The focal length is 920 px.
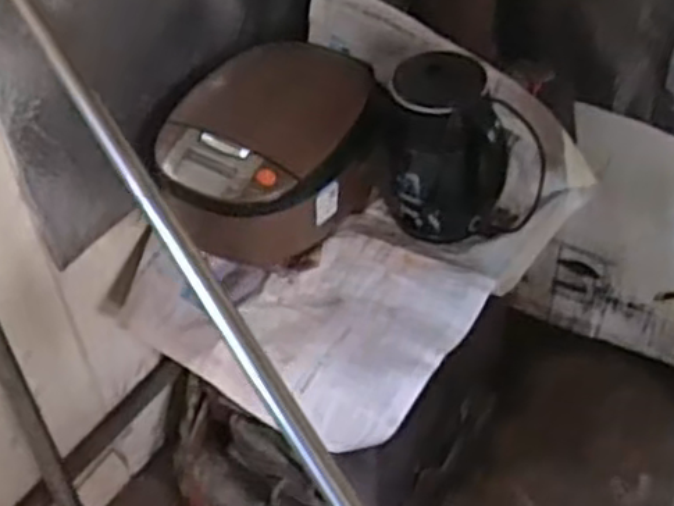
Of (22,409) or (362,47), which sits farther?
(362,47)

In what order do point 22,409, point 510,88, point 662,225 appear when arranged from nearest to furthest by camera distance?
point 22,409
point 510,88
point 662,225

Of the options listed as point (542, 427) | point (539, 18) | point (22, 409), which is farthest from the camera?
point (542, 427)

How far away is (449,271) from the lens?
53.13 inches

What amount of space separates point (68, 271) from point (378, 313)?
0.479 meters

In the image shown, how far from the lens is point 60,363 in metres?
1.484

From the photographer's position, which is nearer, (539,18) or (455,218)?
(455,218)

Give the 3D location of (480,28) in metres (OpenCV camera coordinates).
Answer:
(0.228, -0.358, 1.460)

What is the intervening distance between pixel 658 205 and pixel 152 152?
985mm

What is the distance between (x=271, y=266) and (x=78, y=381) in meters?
0.424

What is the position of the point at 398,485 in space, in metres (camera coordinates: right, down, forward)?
(0.107, 0.408, 1.608)

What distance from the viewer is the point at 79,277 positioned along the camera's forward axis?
4.713 ft

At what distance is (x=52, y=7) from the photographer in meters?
1.209

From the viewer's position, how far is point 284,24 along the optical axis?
1613mm

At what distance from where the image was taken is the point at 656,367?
80.05 inches

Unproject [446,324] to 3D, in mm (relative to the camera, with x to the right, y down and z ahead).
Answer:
(155, 101, 1293)

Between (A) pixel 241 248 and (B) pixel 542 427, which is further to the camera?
(B) pixel 542 427

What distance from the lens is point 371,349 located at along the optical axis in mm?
1279

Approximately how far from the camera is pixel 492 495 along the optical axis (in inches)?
71.54

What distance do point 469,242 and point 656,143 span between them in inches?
18.90

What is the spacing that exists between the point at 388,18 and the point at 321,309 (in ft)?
1.599

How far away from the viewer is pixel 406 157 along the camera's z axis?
1.374 m

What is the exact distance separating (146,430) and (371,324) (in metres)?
0.699
